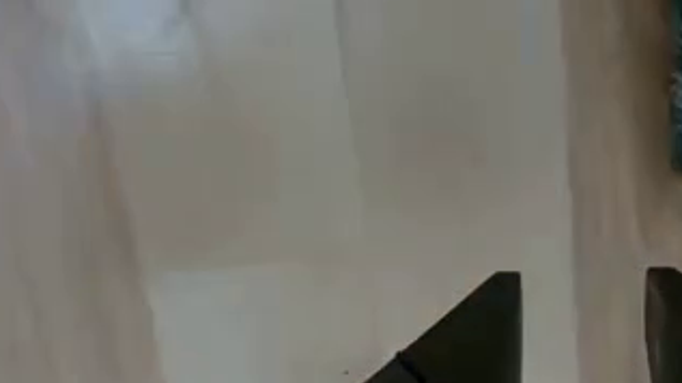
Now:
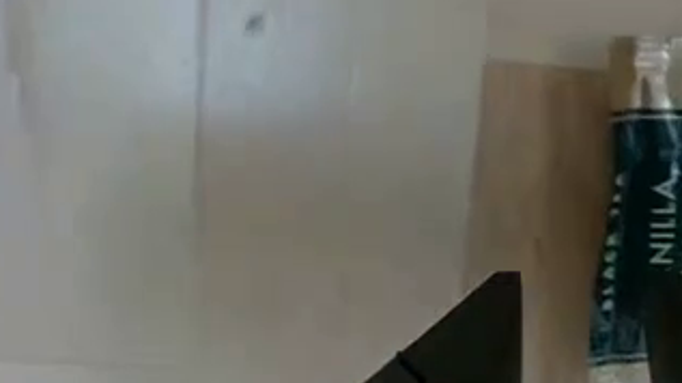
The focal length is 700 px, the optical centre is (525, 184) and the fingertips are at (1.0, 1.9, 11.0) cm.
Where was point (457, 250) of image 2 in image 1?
[560, 106]
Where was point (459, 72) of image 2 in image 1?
out of view
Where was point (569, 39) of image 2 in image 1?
out of view
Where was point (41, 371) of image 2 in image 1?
[245, 272]
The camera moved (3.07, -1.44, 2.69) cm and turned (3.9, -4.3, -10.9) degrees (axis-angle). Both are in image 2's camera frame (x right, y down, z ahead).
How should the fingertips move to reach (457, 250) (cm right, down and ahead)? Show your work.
Same point in image 1: (560, 106)
Lens distortion: small
With the camera's turn undone = (560, 106) rotated by (-3.9, 4.3, 10.9) degrees = (622, 166)
Shift in x = 622 - 457 = 165 px
Pixels from centre = 622 - 525 = 97 px
Depth = (focal length × move right - pixels from centre × move ahead) / shift = (700 × 3.07 - 97 × 2.69) / 165 = (2149 - 260.93) / 165 = 1888.07 / 165 = 11.4 cm
Right of the camera = (x - centre x) × depth / focal length = (457 - 525) × 11.4 / 700 = -1.1 cm
Down from the camera = (y - centre y) × depth / focal length = (250 - 184) × 11.4 / 700 = 1.1 cm
Offset = (right, down, depth) - fingertips = (-1.1, 1.1, 11.4) - (1.0, 1.9, 11.0) = (-2.1, -0.8, 0.4) cm
Would closing now pinch that exact spot? maybe
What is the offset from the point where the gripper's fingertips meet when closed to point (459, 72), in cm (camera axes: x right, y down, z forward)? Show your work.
Same point in image 1: out of view, so can't triangulate
Depth ≈ 10.9 cm
Right of the camera = (x - centre x) × depth / focal length = (459 - 525) × 10.9 / 700 = -1.0 cm
Down from the camera = (y - centre y) × depth / focal length = (72 - 184) × 10.9 / 700 = -1.7 cm
Offset = (right, down, depth) - fingertips = (-1.0, -1.7, 10.9) - (1.0, 1.9, 11.0) = (-2.0, -3.6, -0.1) cm
Would closing now pinch that exact spot? no
